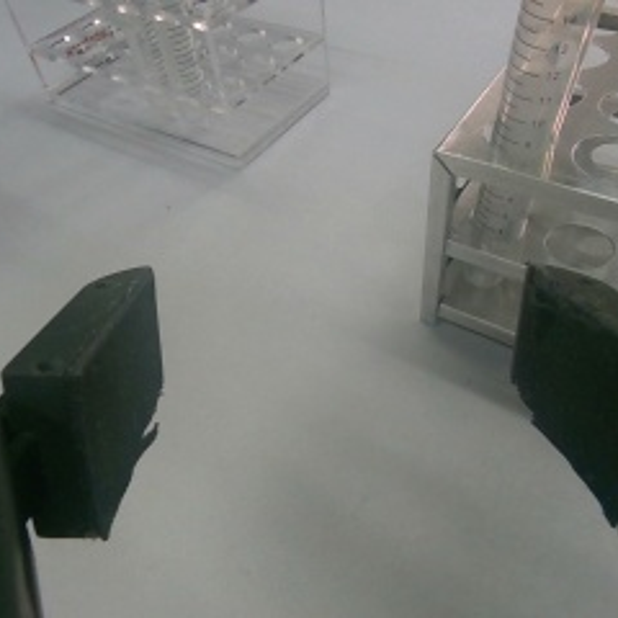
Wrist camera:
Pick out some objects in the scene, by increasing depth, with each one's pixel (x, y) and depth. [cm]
clear plastic test tube: [552, 37]; 11.8 cm
clear acrylic tube rack: [220, 81]; 24.0 cm
clear plastic test tube: [163, 45]; 25.4 cm

